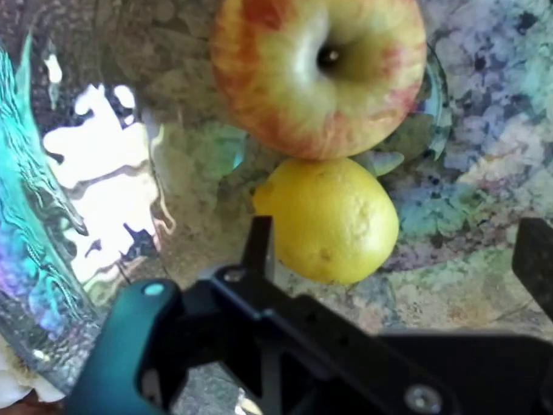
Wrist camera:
**Question:** How wide is the lemon, for grasping purposes?
a) 61 mm b) 89 mm
**Answer:** a

**Question:** Tell me the distance between the lemon at x=328, y=204 and the apple at x=320, y=37.
a) 65 mm b) 17 mm c) 33 mm
**Answer:** a

**Question:** Next: the lemon or the apple, which is closer to the camera?
a) the lemon b) the apple
**Answer:** b

